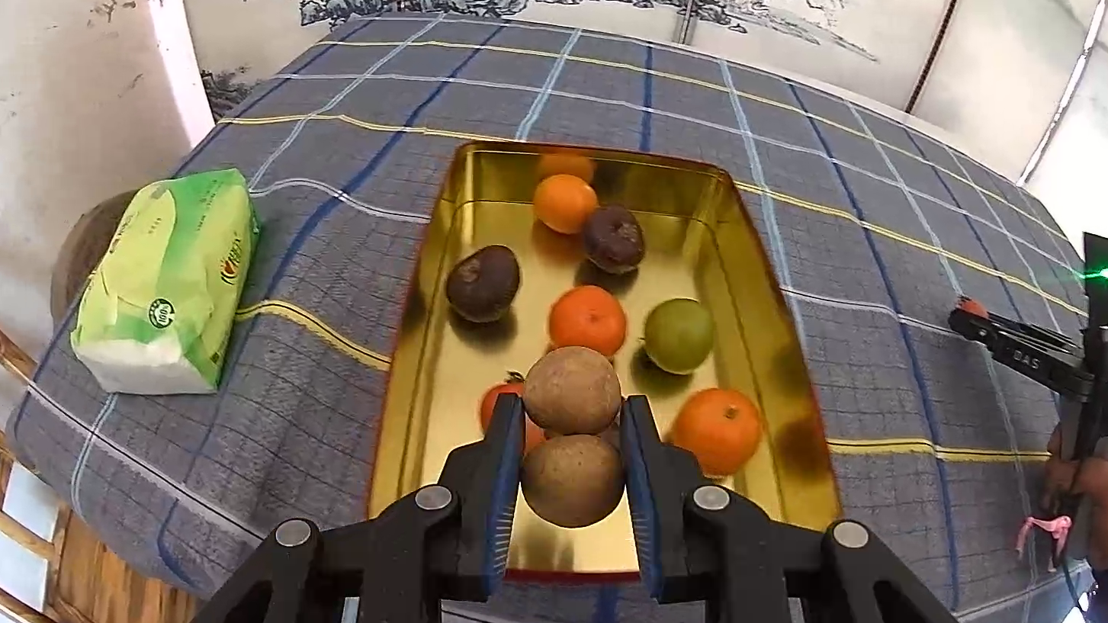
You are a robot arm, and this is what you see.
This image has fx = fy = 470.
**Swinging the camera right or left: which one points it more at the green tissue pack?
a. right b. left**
b. left

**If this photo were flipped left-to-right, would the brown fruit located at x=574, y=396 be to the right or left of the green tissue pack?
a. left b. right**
a. left

